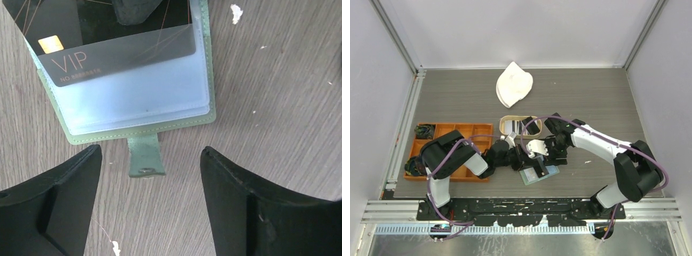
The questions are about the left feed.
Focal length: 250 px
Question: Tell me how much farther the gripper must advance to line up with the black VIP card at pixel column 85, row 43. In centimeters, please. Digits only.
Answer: 3.5

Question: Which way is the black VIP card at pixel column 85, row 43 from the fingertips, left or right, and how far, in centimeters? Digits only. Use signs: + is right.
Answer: -3.3

